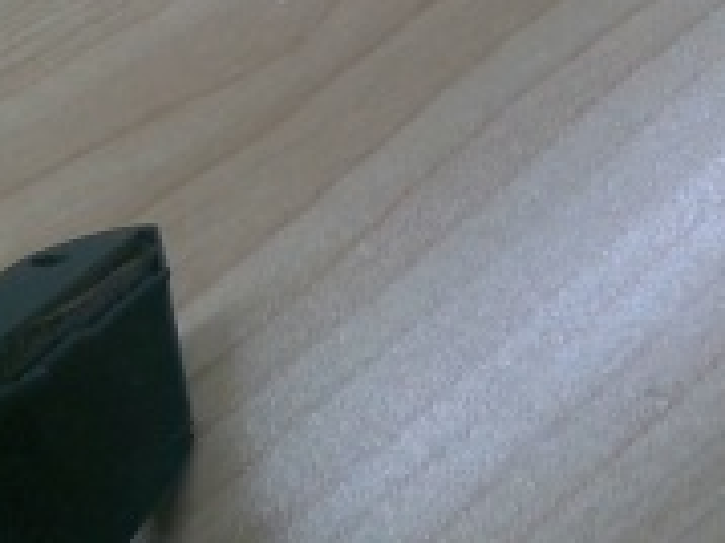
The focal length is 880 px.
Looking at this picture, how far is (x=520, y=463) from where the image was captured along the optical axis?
0.094m

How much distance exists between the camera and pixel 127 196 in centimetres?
11.6

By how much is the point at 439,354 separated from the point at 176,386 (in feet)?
0.092

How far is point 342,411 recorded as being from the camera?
3.93 inches

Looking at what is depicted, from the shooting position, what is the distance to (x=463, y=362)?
3.91 inches

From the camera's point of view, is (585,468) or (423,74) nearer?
(585,468)

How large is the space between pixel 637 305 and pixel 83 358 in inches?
2.27

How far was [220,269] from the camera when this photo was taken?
4.31 inches

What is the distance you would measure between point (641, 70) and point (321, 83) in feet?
0.136

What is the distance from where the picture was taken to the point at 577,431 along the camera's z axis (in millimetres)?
94

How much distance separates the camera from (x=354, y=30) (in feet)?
0.393

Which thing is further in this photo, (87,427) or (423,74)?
(423,74)

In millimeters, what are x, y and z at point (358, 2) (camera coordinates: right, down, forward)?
(0, -36, 122)

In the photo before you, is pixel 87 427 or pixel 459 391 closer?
pixel 87 427

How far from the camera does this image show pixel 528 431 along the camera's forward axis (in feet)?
0.311

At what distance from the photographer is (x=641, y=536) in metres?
0.088

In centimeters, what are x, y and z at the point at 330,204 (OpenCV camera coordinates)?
(-0.3, -0.8, 11.0)

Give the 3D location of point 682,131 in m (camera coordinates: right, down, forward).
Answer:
(0.040, -0.018, 0.106)
